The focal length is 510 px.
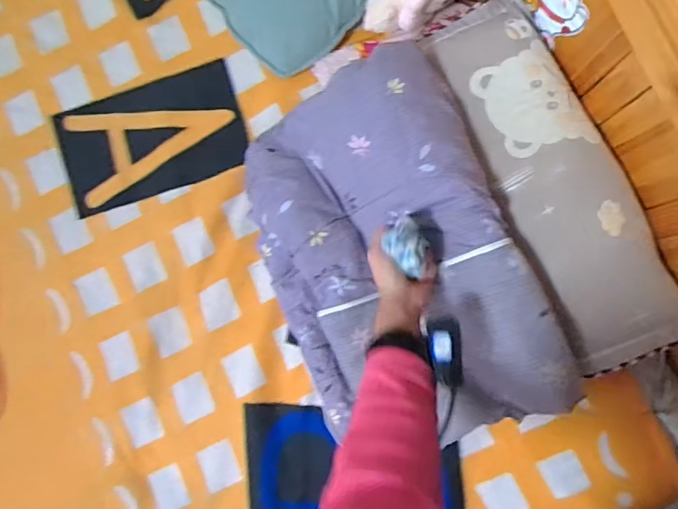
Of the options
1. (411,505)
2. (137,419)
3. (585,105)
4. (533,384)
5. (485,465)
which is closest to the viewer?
(411,505)

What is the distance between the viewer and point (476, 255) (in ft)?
2.015

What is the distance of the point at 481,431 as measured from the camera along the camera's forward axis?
715 mm

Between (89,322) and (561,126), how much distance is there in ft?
2.564

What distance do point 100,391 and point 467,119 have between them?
723 millimetres

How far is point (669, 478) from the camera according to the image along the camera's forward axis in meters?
0.699

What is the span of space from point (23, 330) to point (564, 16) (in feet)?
3.092

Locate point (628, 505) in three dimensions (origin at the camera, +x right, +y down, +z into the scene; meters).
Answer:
(0.416, 0.360, 0.730)

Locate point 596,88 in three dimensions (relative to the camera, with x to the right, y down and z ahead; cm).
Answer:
(31.9, -20.5, 62.9)

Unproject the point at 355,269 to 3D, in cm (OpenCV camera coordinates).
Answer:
(2.2, 2.1, 69.9)

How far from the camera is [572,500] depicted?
0.734m

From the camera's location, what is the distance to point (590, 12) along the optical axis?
584 mm

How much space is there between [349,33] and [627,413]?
0.676 meters

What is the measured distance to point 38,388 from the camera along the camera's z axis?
2.882 feet

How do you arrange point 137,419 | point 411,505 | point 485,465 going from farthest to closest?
point 137,419, point 485,465, point 411,505

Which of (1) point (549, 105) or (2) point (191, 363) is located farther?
(2) point (191, 363)

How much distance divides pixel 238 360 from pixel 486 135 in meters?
0.482

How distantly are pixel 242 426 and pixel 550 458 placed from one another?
1.485ft

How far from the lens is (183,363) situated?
0.827m

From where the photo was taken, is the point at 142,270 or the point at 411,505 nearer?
the point at 411,505

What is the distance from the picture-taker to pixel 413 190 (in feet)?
2.066

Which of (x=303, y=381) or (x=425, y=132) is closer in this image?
(x=425, y=132)

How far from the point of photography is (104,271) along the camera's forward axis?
2.793ft
